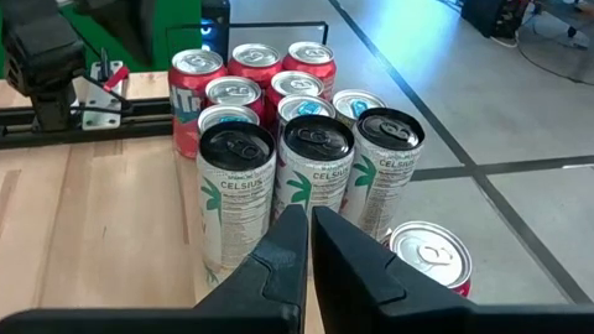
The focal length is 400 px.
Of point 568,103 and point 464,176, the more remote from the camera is point 568,103.
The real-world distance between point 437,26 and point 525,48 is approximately 0.66 m.
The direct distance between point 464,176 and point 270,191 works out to 1.80 m.
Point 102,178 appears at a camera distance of 0.51 m.
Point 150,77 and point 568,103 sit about 2.66 m from each other.
